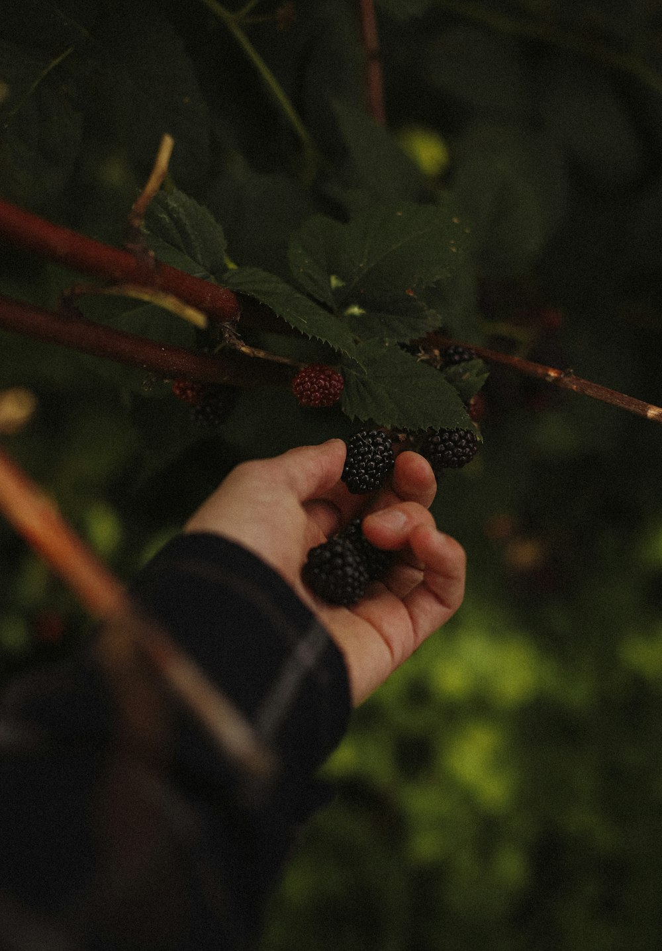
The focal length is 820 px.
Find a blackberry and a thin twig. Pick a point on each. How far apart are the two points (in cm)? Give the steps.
Blackberry: pixel (337, 572), depth ~ 31.2 cm
Thin twig: pixel (140, 296), depth ~ 25.8 cm
Difference in the image plane ~ 11.1 cm
Depth difference = 31.2 - 25.8 = 5.4 cm
Straight-line distance = sqrt(difference in the image plane**2 + depth difference**2) = sqrt(11.1**2 + 5.4**2) = 12.3 cm
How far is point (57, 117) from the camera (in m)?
0.344
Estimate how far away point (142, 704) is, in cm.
27.1
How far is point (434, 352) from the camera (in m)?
0.347
